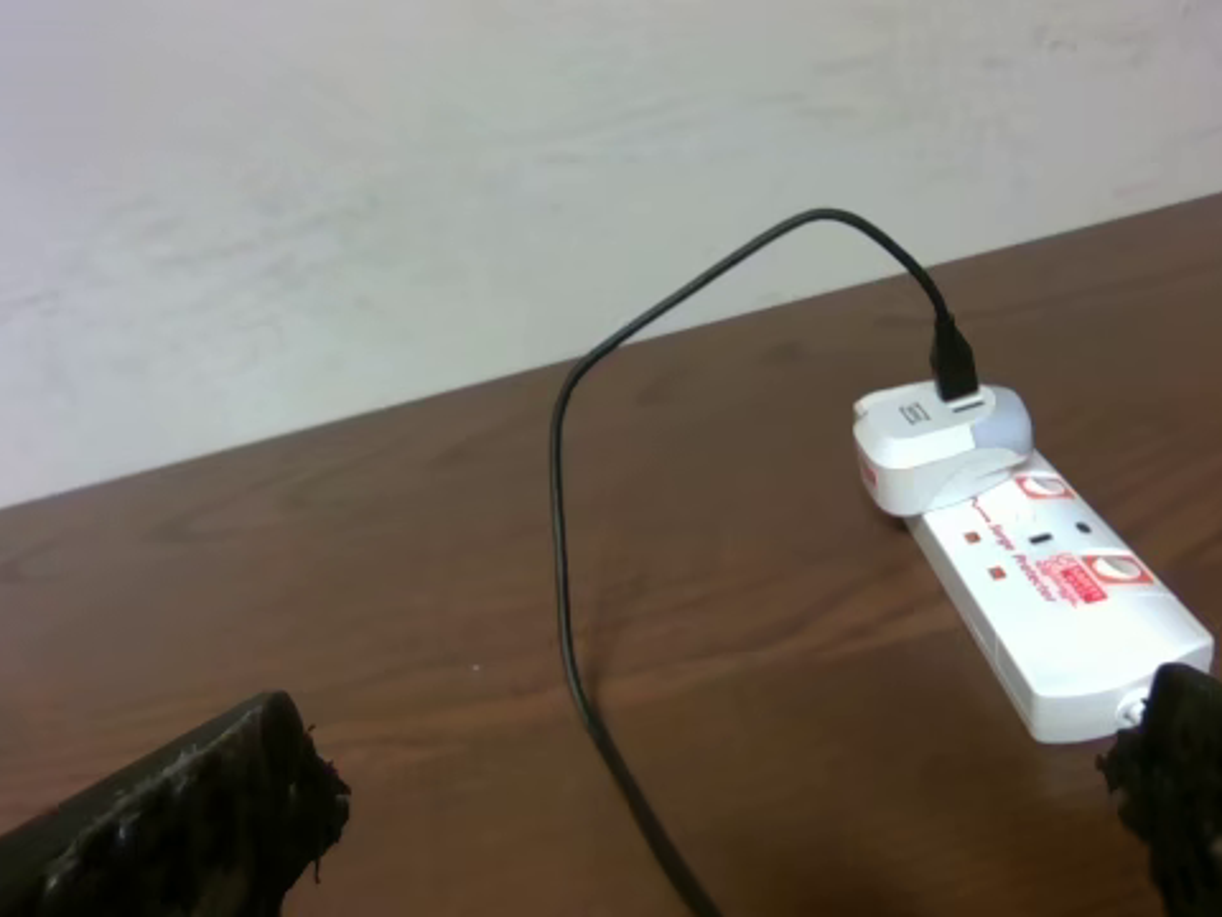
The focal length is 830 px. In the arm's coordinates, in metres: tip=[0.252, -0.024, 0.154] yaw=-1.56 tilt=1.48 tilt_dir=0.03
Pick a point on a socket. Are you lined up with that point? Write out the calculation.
Socket: at (1055, 587)
Going straight down, the gripper lands: below the picture
Offset right in the picture ≈ 0.094 m
Offset up in the picture ≈ 0.161 m
Picture right, in the arm's axes = (cos(yaw), sin(yaw)) = (cos(-1.56), sin(-1.56)) = (0.011, -1.000)
Picture up, in the arm's axes = (-sin(yaw), cos(yaw)) = (1.000, 0.011)
Move = offset right × picture right + offset up × picture up = 0.094 × (0.011, -1.000) + 0.161 × (1.000, 0.011) = (0.162, -0.092) m
Target = tip + move = (0.252, -0.024) + (0.162, -0.092) = (0.414, -0.116) m
Length of the move = √(0.162² + (-0.092)²) = 0.186 m
Lined up (within 0.02 m)? 0.186 ≥ 0.02, so no
